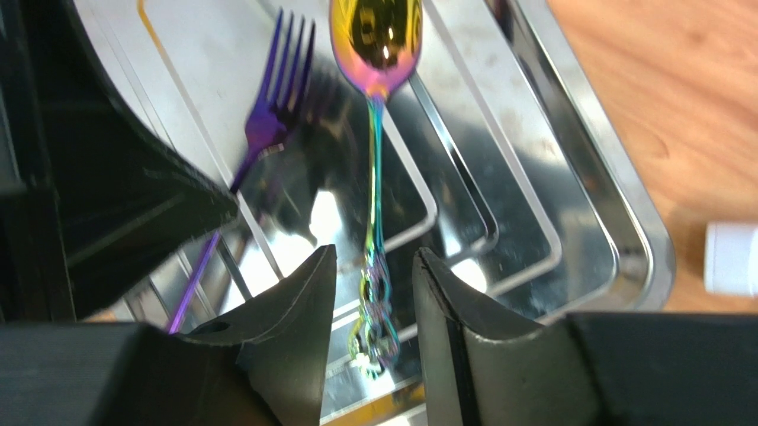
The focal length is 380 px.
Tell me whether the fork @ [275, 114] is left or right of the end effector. Left.
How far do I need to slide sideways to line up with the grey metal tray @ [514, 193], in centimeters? Right by 6.9 centimeters.
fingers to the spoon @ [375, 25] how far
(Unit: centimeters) 10.3 centimeters.
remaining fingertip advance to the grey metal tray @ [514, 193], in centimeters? 4.3 centimeters.
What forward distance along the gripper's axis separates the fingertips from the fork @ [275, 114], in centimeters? 6.6 centimeters.
